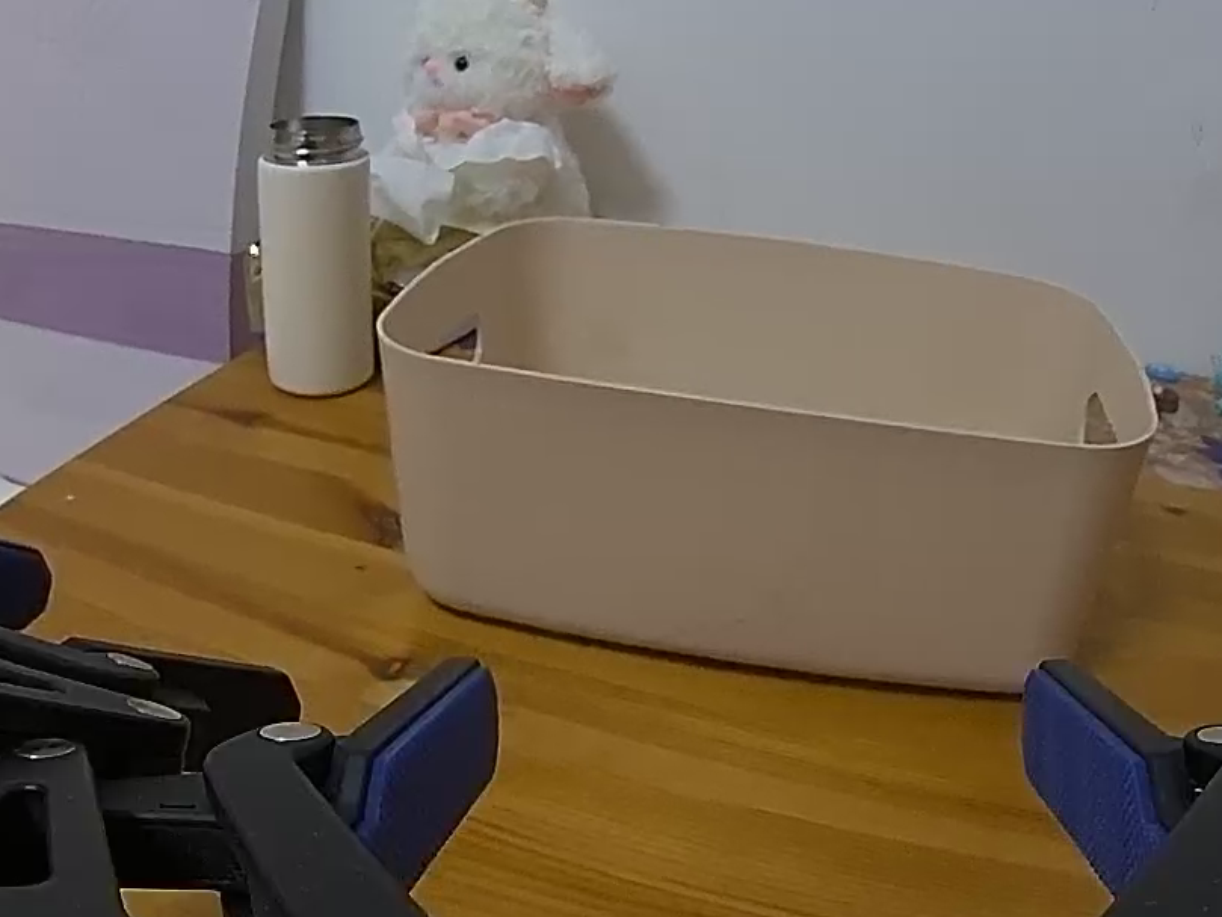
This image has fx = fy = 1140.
Query: Taking x to grow rightward, would the offset dx = x_centre - x_object for the white flask be positive or negative?
Result: positive
Query: Suppose a half-photo thumbnail must include the white flask. Which half, right or left, should it show?
Result: left
